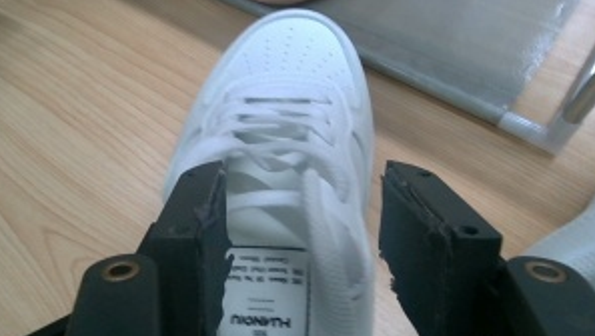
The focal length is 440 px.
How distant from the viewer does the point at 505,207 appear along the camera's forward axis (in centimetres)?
23.9

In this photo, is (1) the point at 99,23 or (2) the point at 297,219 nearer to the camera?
(2) the point at 297,219

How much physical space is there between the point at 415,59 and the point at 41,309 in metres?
0.27

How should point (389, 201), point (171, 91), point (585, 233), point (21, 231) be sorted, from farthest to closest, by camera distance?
point (171, 91)
point (21, 231)
point (585, 233)
point (389, 201)

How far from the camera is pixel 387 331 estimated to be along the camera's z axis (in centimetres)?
20.5

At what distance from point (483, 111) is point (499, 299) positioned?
8.53 inches

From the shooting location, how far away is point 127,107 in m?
0.28

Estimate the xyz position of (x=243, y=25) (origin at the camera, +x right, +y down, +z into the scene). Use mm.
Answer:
(-41, -108, 326)

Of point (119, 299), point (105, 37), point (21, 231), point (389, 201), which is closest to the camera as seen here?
point (119, 299)

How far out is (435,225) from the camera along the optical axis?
8.1cm

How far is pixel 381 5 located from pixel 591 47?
142mm

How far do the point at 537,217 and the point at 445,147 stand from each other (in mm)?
60

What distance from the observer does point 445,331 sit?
79mm

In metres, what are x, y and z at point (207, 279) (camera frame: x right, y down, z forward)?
(-0.016, 0.020, 0.077)

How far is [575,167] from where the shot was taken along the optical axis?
25.3 cm

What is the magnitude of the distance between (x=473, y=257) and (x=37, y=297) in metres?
0.22

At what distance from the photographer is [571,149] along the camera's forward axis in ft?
0.85

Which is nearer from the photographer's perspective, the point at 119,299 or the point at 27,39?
the point at 119,299

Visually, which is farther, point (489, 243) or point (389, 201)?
point (389, 201)

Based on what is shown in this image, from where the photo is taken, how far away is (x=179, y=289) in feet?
0.24

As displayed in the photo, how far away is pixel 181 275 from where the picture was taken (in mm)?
74

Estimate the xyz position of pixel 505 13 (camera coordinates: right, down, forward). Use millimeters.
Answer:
(147, -111, 320)
